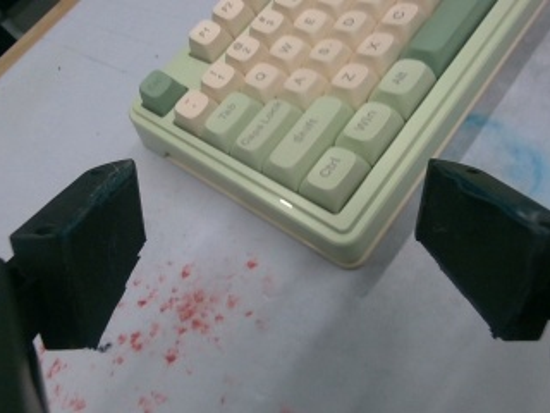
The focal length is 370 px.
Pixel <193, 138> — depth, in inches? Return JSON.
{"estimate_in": 6.7}

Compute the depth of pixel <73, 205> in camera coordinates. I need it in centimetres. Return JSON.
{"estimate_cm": 7.6}

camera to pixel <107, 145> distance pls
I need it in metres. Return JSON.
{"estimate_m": 0.234}

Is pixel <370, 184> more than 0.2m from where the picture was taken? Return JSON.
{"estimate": false}

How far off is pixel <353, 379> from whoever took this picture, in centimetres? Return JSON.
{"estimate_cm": 12.7}

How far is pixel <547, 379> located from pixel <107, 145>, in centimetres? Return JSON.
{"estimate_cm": 24.1}

